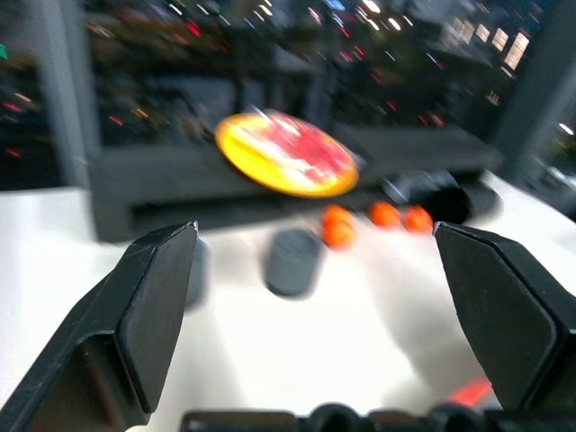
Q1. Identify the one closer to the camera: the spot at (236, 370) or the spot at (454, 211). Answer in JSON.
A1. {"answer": "spot at (236, 370)"}

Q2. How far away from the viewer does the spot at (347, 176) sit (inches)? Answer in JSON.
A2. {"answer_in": 17.9}

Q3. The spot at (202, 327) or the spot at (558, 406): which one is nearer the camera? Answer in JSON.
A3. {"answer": "spot at (558, 406)"}

